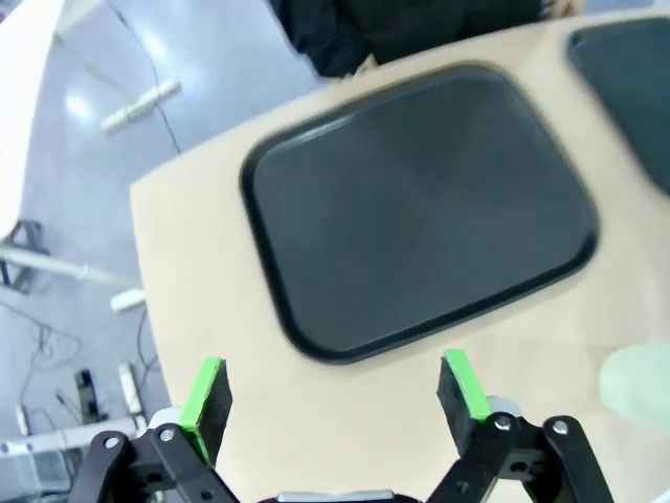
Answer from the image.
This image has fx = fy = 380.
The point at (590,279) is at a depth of 32.3 cm.
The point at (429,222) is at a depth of 36.7 cm.
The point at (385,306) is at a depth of 35.7 cm.
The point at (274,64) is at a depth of 157.0 cm.
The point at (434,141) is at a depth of 38.5 cm.
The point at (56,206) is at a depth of 169.6 cm.
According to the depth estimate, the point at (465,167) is 37.2 cm from the camera.
